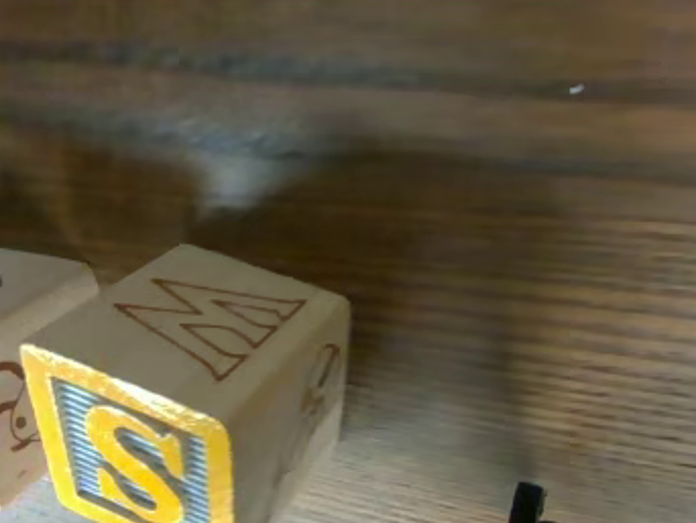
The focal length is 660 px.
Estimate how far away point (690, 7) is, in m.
0.064
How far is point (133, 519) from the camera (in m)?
0.088
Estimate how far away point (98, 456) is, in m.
0.083
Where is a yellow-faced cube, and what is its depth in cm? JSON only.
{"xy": [184, 371], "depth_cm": 7.7}
